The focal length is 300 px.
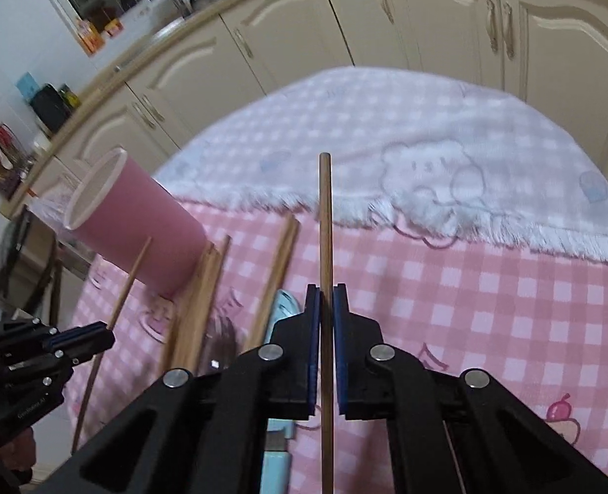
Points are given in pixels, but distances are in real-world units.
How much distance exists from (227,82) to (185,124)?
239 millimetres

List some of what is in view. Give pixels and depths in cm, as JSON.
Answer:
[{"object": "white fringed cloth", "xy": [423, 150], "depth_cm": 21.6}]

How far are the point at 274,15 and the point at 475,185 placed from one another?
1.158 meters

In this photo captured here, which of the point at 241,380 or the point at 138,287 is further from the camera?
the point at 138,287

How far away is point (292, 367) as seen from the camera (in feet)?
0.268

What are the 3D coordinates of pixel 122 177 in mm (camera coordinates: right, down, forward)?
(-132, -46, 188)

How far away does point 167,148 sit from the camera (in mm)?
1141

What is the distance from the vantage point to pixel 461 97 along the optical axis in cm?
22.9

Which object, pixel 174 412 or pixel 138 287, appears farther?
pixel 138 287

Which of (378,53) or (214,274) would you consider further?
(378,53)

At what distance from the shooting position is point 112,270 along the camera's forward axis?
322mm

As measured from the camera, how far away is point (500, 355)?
0.133 m

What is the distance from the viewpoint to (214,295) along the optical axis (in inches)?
9.31

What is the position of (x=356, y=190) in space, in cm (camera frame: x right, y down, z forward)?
(4.0, -4.2, 22.4)

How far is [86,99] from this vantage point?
102.4cm

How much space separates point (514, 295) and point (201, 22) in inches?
47.56

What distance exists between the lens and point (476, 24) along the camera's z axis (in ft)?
1.625

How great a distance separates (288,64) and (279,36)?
0.449 feet
